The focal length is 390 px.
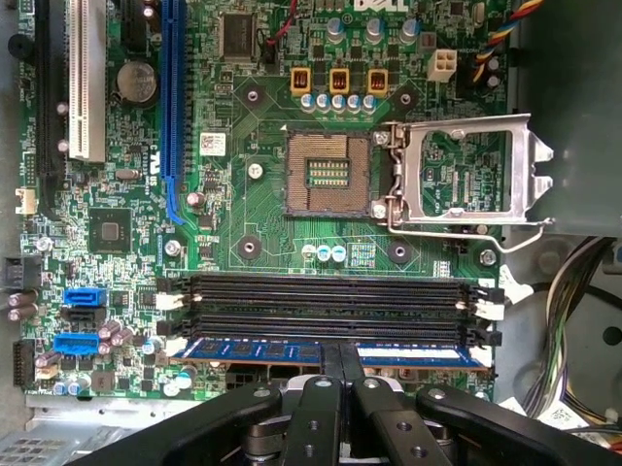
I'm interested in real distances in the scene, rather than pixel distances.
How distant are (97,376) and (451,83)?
231mm

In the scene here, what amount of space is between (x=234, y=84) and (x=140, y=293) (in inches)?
4.56

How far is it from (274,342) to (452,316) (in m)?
0.088

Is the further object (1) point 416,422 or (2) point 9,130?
(2) point 9,130

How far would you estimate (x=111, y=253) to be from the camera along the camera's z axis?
0.642 ft

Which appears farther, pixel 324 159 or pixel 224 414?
pixel 324 159

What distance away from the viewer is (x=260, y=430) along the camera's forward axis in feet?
0.329

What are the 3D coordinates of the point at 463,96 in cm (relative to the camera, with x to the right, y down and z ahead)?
(7.4, -6.8, 18.5)

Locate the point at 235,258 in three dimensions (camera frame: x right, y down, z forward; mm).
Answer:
(-38, 11, 194)

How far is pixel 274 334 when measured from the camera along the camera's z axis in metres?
0.189

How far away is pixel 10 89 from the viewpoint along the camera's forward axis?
0.190 m

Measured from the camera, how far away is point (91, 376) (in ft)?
0.642

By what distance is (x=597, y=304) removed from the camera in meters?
0.199

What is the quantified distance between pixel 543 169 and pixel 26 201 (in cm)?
24.5

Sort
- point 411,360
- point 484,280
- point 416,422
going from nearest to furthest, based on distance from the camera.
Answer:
point 416,422, point 411,360, point 484,280

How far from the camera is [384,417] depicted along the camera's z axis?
0.303ft

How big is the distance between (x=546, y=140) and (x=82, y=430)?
0.270m

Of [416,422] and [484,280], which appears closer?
[416,422]

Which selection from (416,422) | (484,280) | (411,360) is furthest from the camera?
(484,280)

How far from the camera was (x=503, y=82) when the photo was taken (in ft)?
0.608

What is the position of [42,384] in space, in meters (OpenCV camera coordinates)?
(-0.141, 0.077, 0.199)

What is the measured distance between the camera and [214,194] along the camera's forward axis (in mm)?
193

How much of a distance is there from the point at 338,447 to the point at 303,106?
0.154 metres
